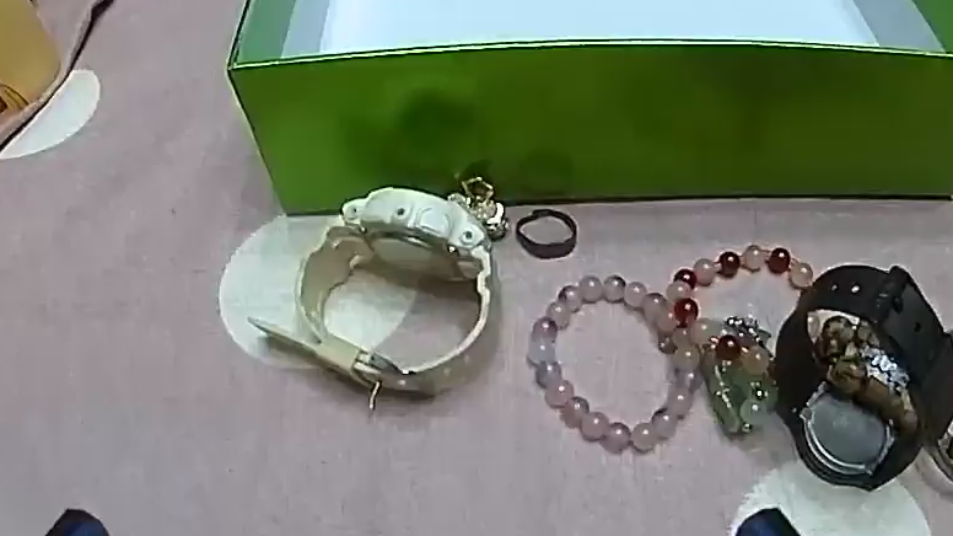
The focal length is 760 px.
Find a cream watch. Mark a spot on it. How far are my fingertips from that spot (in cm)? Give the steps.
Where the fingertips would meet: pixel (416, 496), depth ≈ 13.1 cm
Cream watch: pixel (414, 232), depth ≈ 22.6 cm
Ahead = object depth - fingertip depth = 22.6 - 13.1 = 9.5 cm
Right of the fingertips ≈ -0.1 cm
Down from the fingertips ≈ -5.5 cm
Total distance = √(ahead² + right² + down²) = √(9.5² + (-0.1)² + (-5.5)²) = 11.0 cm
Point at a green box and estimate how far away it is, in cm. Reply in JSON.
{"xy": [564, 4], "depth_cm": 33.0}
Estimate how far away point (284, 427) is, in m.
0.234
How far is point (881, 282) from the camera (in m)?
0.166
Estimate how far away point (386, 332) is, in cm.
24.9
